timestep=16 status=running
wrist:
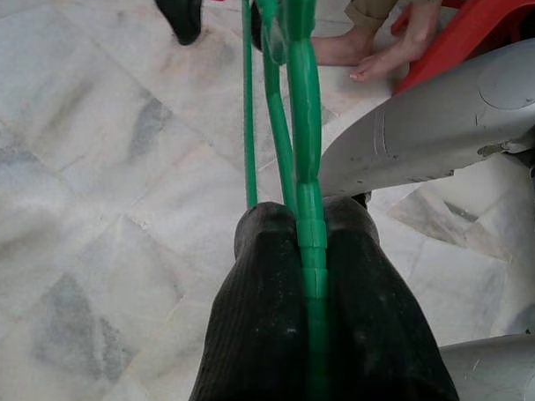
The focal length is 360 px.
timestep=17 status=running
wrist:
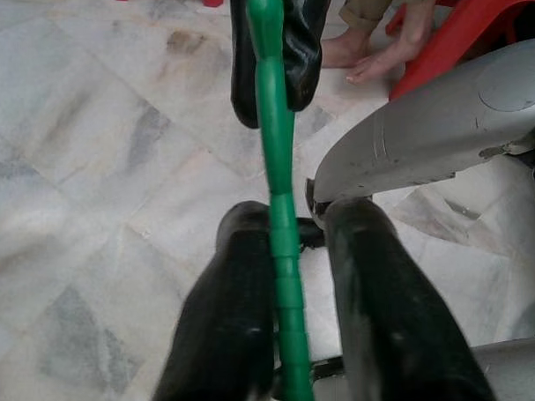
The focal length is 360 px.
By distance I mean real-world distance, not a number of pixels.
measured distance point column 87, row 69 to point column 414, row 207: 98.8 cm
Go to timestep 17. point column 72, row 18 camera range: 104.8 cm
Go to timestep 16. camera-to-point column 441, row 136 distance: 28.9 cm
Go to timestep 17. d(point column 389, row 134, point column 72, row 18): 109.1 cm
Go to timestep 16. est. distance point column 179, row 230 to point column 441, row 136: 69.0 cm
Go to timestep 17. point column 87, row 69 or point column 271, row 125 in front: point column 271, row 125
